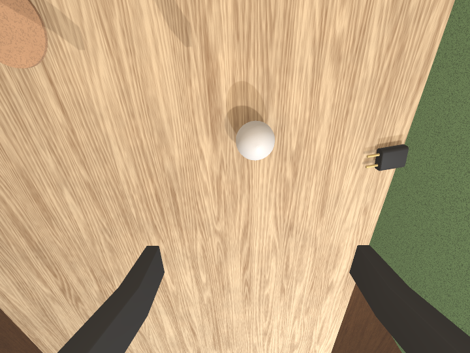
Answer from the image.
which way in the cam pic up or down so the jaws face the coaster at column 21, row 34
up
Quick one: in the hand's frame, is the ball at column 255, row 140 up or down from the tool line, and how far (centimetres)? Positive means down.
-2.1
Along the gripper's axis, how far is the ball at column 255, row 140 ahead of the jaws (centimetres)?
18.1
Tell me whether the jaws would still fall short of the coaster at column 21, row 34 once pushed 17 centimeters along their axis.
yes
Which way is the charger at column 390, row 157 from the gripper, left or right?
right
